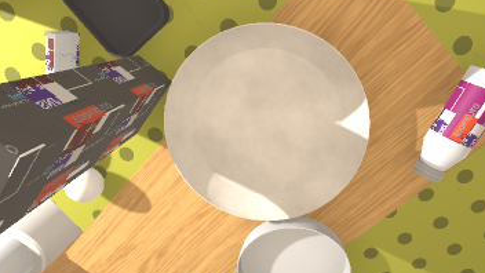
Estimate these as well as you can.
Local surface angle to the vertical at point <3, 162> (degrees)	90
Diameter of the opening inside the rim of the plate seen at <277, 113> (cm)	21.7
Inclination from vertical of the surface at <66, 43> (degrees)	0
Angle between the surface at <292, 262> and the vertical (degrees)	90
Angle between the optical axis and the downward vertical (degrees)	20
